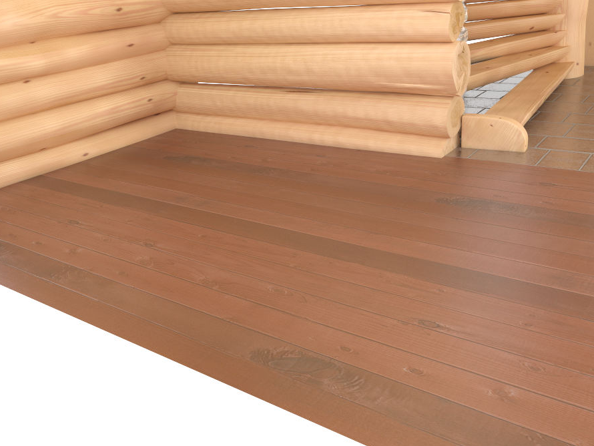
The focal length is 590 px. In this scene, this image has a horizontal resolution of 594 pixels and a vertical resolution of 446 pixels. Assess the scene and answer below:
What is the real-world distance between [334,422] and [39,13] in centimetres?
435

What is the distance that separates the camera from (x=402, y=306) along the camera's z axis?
2.80 meters

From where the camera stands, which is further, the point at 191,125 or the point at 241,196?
the point at 191,125

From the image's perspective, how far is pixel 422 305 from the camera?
2.79 meters

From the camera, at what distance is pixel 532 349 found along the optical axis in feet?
7.94

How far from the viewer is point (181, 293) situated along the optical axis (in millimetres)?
3080

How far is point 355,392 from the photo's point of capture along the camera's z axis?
2271 mm

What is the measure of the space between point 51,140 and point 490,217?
3.83m

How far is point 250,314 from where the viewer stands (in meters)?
2.84

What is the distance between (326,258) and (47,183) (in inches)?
114

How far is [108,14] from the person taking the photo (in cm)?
543

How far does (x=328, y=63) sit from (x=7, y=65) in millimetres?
2658

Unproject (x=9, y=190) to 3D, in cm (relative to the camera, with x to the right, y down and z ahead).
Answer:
(-241, -27, 492)

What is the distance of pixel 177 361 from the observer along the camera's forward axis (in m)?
2.54

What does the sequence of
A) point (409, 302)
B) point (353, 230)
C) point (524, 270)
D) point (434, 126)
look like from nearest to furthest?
point (409, 302) → point (524, 270) → point (353, 230) → point (434, 126)

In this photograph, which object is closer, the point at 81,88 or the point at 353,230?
the point at 353,230

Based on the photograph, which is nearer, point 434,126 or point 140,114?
point 434,126

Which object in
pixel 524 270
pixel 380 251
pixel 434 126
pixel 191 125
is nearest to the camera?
pixel 524 270

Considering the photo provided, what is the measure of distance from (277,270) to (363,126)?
232cm

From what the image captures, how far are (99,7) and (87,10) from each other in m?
0.13

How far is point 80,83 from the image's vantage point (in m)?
5.42

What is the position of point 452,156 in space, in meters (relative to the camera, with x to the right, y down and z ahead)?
(1.25, -0.53, 4.76)

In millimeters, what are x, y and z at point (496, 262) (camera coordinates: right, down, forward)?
(1040, 207, 3105)
